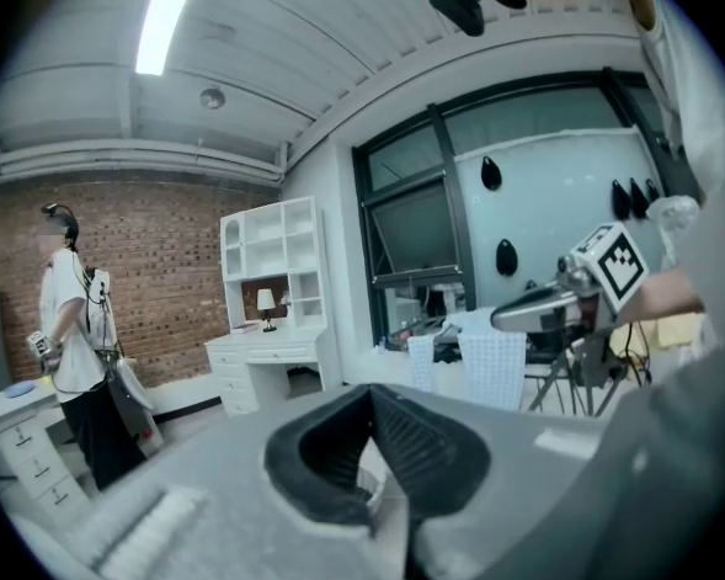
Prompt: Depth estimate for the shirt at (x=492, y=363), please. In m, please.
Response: Maybe 0.532 m.

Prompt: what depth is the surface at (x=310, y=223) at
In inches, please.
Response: About 65.0 in.

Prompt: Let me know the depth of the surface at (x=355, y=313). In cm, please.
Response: About 163.8 cm from the camera.

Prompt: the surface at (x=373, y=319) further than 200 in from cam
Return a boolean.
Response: False

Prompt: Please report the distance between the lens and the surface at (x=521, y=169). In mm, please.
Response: I'd say 932 mm.

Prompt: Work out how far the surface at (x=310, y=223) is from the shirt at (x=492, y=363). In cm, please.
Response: Estimated: 170.3 cm.

